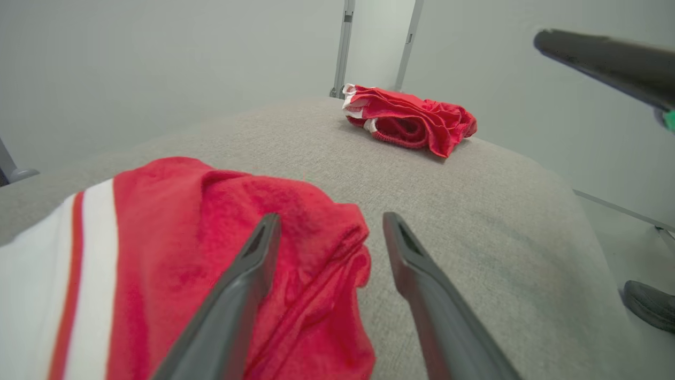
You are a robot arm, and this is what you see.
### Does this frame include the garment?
yes

